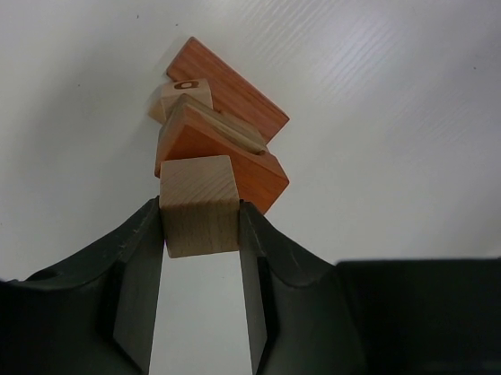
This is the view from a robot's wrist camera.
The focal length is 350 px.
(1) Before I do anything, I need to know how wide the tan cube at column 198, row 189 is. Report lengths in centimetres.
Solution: 2.9 cm.
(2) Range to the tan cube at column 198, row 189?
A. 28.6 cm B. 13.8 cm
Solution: B
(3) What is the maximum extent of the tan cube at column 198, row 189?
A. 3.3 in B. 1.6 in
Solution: B
